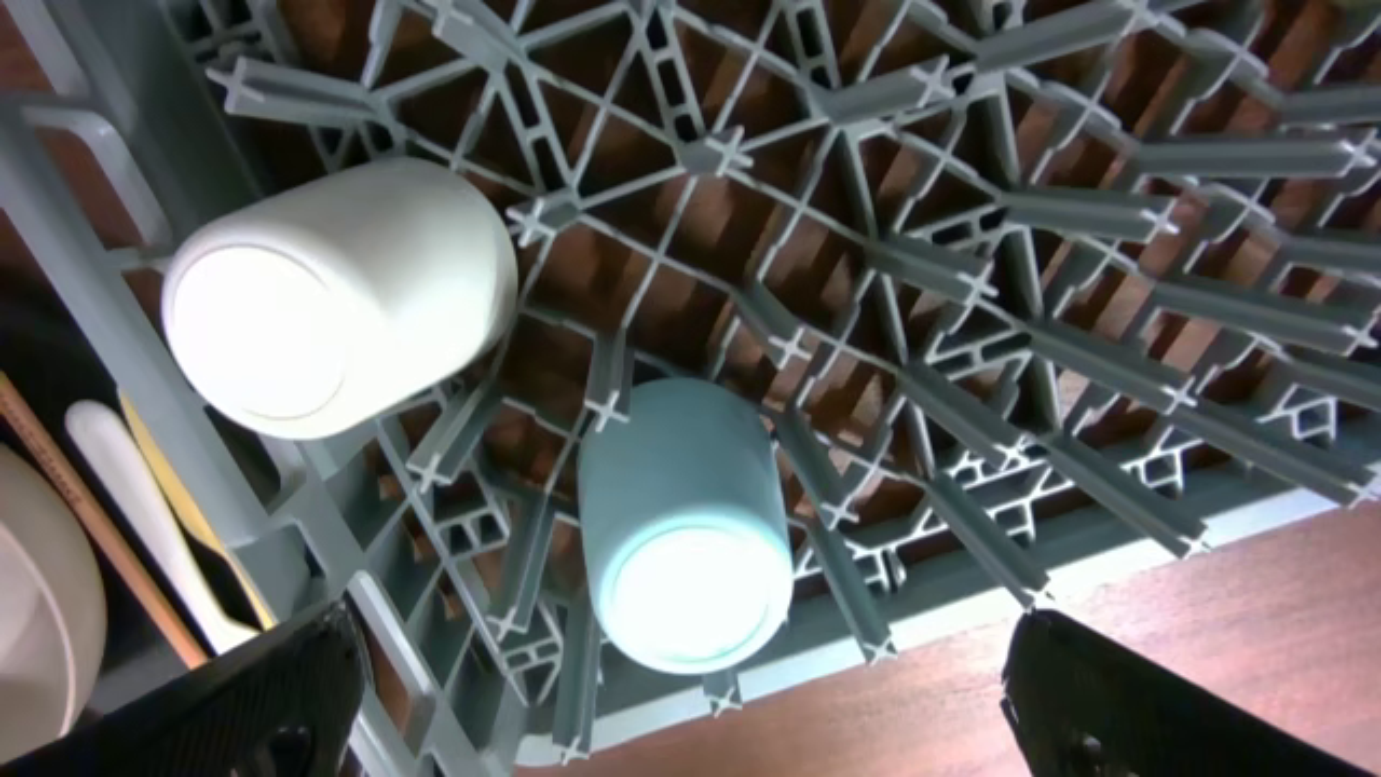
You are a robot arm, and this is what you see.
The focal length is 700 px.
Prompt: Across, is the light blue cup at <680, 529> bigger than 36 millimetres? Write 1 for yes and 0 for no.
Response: 1

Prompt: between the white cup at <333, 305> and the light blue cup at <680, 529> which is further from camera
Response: The light blue cup

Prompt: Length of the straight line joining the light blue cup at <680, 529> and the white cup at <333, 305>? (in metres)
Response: 0.106 metres

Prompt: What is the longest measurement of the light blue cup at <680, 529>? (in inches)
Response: 3.9 inches

